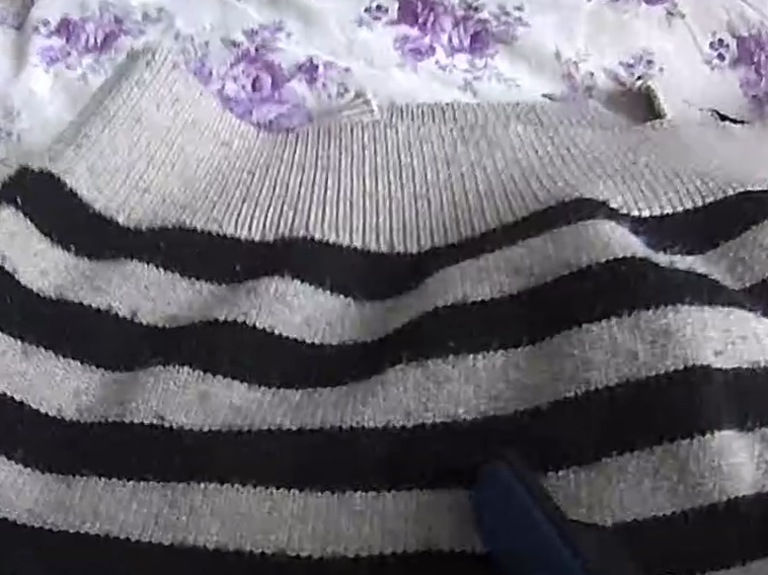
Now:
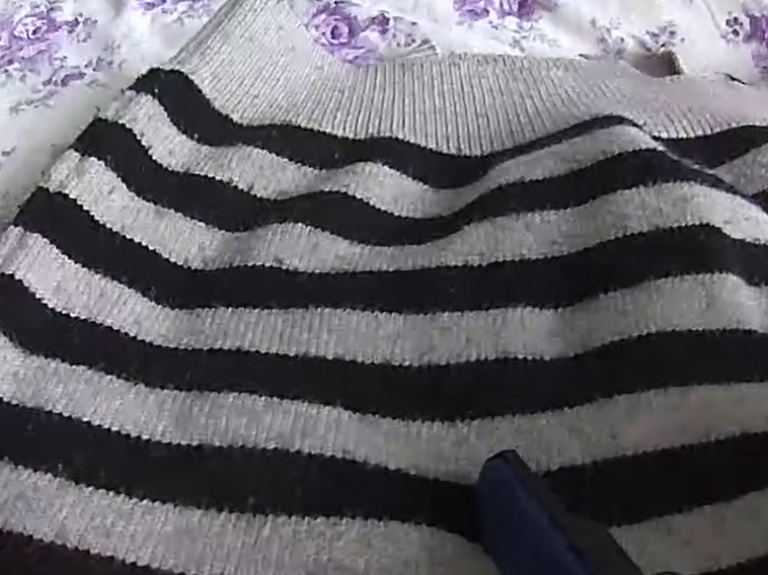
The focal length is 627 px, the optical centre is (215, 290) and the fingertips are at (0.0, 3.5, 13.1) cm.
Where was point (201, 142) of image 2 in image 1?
[79, 255]
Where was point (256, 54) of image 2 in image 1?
[146, 137]
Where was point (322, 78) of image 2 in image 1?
[229, 157]
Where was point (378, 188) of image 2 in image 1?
[286, 311]
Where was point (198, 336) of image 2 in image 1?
[66, 514]
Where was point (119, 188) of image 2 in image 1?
out of view
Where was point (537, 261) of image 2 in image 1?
[474, 425]
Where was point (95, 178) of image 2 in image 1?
out of view
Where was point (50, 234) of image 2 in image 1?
out of view
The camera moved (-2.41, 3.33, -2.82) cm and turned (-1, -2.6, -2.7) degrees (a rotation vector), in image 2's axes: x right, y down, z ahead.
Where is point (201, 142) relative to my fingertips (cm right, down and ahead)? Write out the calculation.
In image 1: (79, 255)
Lens distortion: small
With the camera's turn undone = (79, 255) rotated by (1, 2.6, 2.7) degrees = (110, 239)
Disparity in y = 239 - 142 = 97 px
Pixels from centre = 239 - 290 = -51 px
Depth = (focal length * move down - pixels from centre * move ahead) / disparity = (627 * 3.33 - (-51) * (-2.82)) / 97 = (2087.91 - 143.82) / 97 = 1944.09 / 97 = 20.0 cm
Right of the camera ~ -0.5 cm
Down from the camera ~ -4.9 cm
Offset = (right, down, depth) - fingertips = (-0.5, -4.9, 20.0) - (0.0, 3.5, 13.1) = (-0.5, -8.4, 6.9) cm
Between the fingers? no
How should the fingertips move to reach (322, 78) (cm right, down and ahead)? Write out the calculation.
In image 1: (229, 157)
Lens distortion: too large to triangulate
Depth ~ 21.5 cm
Right of the camera ~ 3.9 cm
Down from the camera ~ -7.7 cm
Offset = (right, down, depth) - fingertips = (3.9, -7.7, 21.5) - (0.0, 3.5, 13.1) = (3.9, -11.2, 8.4) cm
Between the fingers? no
